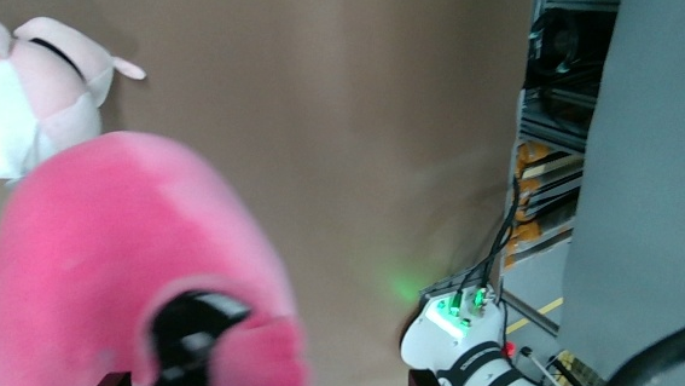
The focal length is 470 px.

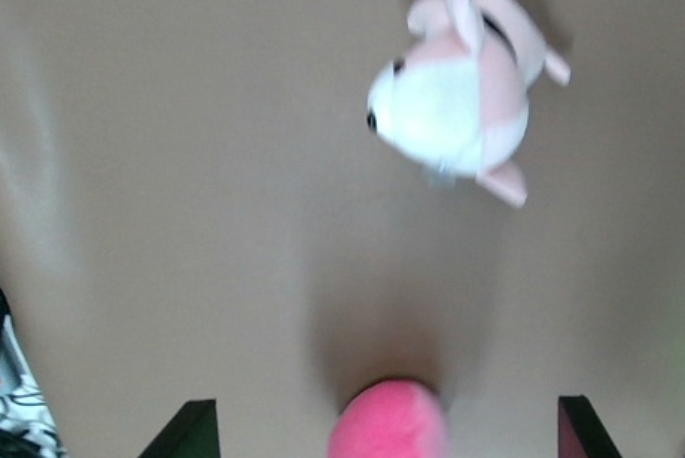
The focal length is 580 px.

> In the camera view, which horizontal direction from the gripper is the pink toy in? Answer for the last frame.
right
